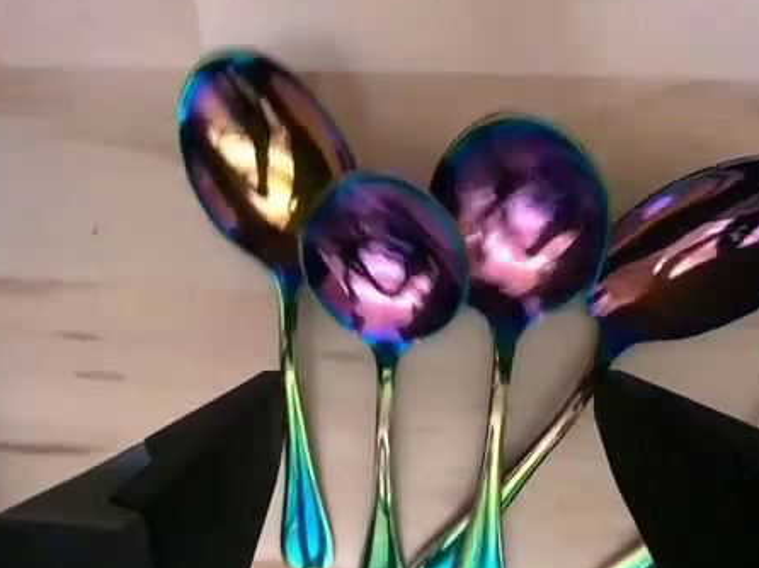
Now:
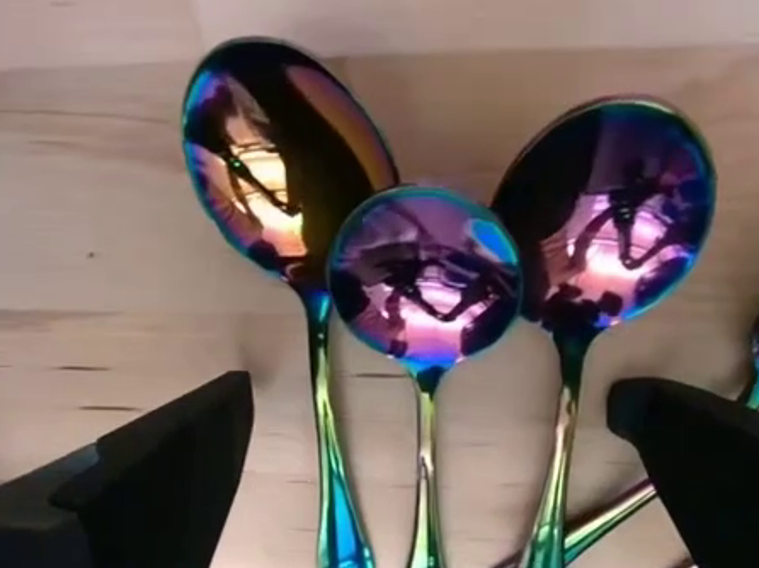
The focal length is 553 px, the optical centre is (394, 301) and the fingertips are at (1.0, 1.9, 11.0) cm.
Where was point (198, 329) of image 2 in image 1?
[183, 300]
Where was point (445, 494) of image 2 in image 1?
[399, 475]
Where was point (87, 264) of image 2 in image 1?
[90, 239]
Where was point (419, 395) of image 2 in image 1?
[378, 375]
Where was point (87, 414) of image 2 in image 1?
[82, 381]
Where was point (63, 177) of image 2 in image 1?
[73, 162]
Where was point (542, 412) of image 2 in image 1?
[476, 397]
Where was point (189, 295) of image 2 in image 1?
[177, 268]
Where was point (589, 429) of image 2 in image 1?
[513, 411]
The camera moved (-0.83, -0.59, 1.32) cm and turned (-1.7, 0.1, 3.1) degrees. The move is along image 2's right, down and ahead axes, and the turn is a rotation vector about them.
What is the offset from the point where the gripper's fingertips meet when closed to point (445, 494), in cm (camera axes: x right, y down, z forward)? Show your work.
Match in image 1: (399, 475)
Lens distortion: small
Without the rotation = (399, 475) rotated by (1.7, -0.1, -3.1) degrees = (407, 457)
Parallax in x = 407 - 445 = -38 px
Pixels from centre = 407 - 394 = 13 px
Depth = (focal length * move right - pixels from centre * move ahead) / parallax = (553 * (-0.83) - 13 * 1.32) / (-38) = (-458.99 - 17.16) / (-38) = -476.15 / (-38) = 12.5 cm
Right of the camera = (x - centre x) * depth / focal length = (445 - 394) * 12.5 / 553 = 1.2 cm
Down from the camera = (y - centre y) * depth / focal length = (494 - 301) * 12.5 / 553 = 4.4 cm
Offset = (right, down, depth) - fingertips = (1.2, 4.4, 12.5) - (1.0, 1.9, 11.0) = (0.2, 2.5, 1.5) cm
Between the fingers? no
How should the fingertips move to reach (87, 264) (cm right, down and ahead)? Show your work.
Match in image 1: (90, 239)
Lens distortion: small
Without the rotation = (90, 239) rotated by (1.7, -0.1, -3.1) degrees = (84, 239)
Parallax in y = 239 - 264 = -25 px
Pixels from centre = 239 - 301 = -62 px
Depth = (focal length * move down - pixels from centre * move ahead) / parallax = (553 * (-0.59) - (-62) * 1.32) / (-25) = (-326.27 - (-81.84)) / (-25) = -244.43 / (-25) = 9.8 cm
Right of the camera = (x - centre x) * depth / focal length = (87 - 394) * 9.8 / 553 = -5.4 cm
Down from the camera = (y - centre y) * depth / focal length = (264 - 301) * 9.8 / 553 = -0.7 cm
Offset = (right, down, depth) - fingertips = (-5.4, -0.7, 9.8) - (1.0, 1.9, 11.0) = (-6.4, -2.6, -1.2) cm
Between the fingers? no
